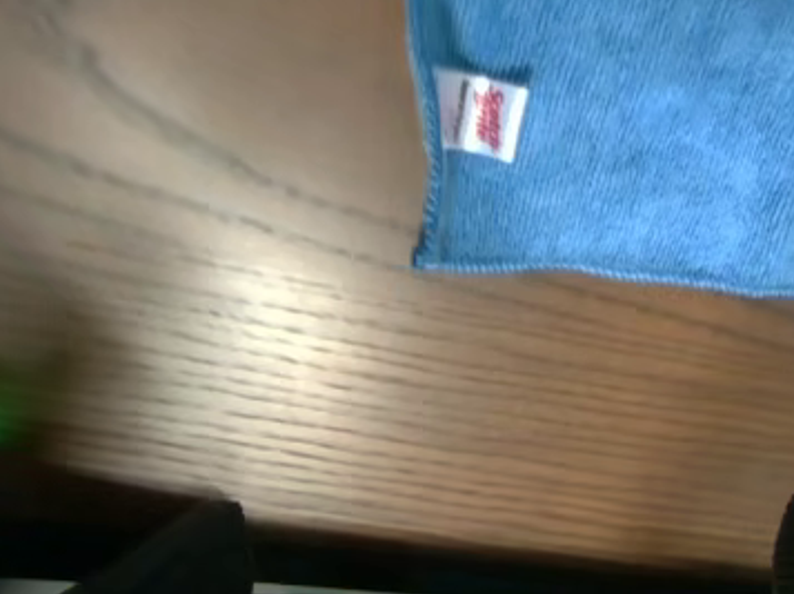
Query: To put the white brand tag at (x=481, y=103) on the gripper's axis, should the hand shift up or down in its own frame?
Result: Up.
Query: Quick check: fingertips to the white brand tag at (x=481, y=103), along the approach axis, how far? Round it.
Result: Roughly 0.13 metres.
